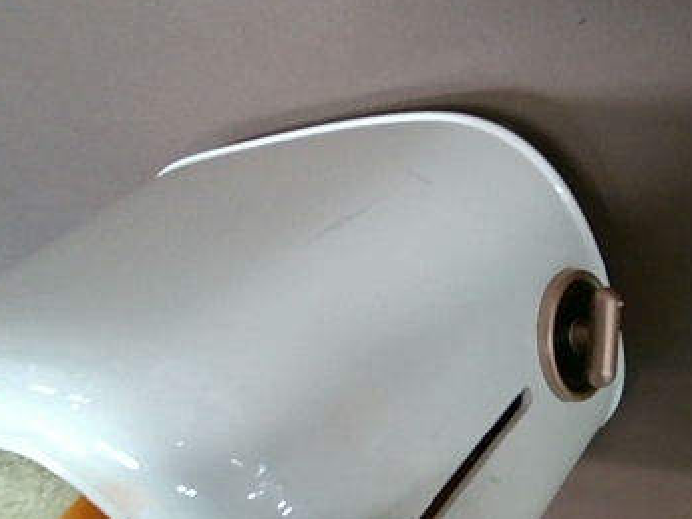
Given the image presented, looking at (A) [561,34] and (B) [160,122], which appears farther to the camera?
(B) [160,122]

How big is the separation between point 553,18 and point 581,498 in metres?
0.21

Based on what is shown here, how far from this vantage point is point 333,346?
0.17 meters

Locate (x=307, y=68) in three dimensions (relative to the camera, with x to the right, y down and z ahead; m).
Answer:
(-0.013, -0.070, 0.299)

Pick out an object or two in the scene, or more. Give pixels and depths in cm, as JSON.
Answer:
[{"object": "round brown knob", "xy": [583, 337], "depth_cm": 22.1}]

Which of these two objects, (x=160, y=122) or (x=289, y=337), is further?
(x=160, y=122)

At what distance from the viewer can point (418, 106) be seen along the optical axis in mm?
273

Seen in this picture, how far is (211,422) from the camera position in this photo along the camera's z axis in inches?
6.23

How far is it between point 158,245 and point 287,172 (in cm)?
4.9

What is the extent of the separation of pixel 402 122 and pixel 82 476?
14.5 cm

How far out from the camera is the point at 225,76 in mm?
330

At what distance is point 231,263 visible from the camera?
0.20 m

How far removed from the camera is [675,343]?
0.827 feet

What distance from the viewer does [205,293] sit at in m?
0.19

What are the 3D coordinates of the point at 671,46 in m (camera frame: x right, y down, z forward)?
(0.089, -0.059, 0.206)

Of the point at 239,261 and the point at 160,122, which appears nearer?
the point at 239,261

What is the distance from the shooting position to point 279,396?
0.533ft

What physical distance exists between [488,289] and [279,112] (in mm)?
149
